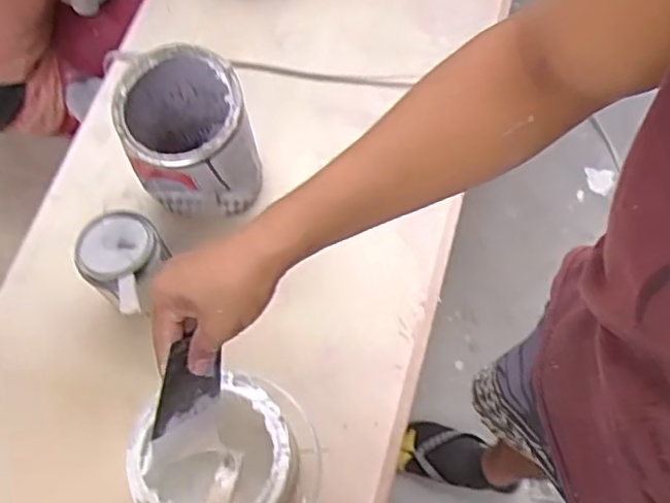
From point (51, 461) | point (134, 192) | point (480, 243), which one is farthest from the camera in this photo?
point (480, 243)

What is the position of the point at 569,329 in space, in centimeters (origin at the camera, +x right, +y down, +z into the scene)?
(19.9, 6.6, 55.6)

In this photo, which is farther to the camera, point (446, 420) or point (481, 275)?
point (481, 275)

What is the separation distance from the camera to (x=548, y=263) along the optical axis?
1.526 m

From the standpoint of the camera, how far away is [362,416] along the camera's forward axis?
86.8cm

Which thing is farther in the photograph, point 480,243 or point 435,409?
point 480,243

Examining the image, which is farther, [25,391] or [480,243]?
[480,243]

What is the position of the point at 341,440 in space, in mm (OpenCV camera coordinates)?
(9, 249, 860)

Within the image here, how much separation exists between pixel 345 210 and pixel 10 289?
0.647 metres

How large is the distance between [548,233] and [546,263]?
7.0 cm

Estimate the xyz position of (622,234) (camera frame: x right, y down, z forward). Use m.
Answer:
(0.135, -0.008, 0.308)

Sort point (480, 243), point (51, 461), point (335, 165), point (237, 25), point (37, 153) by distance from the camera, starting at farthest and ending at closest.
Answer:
point (480, 243) > point (37, 153) > point (237, 25) > point (51, 461) > point (335, 165)

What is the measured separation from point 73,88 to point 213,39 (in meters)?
0.305

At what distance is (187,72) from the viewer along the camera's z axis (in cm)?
85.1

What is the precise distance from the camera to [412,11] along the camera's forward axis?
109.3 centimetres

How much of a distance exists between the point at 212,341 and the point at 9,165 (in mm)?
1030

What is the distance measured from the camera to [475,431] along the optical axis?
1311mm

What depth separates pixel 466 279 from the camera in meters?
1.499

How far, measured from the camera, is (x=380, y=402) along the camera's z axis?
872 mm

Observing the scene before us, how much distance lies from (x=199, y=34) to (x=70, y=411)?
0.618 m

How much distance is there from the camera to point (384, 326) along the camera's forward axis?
3.068 ft

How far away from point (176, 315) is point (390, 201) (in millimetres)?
178

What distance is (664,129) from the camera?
0.247m
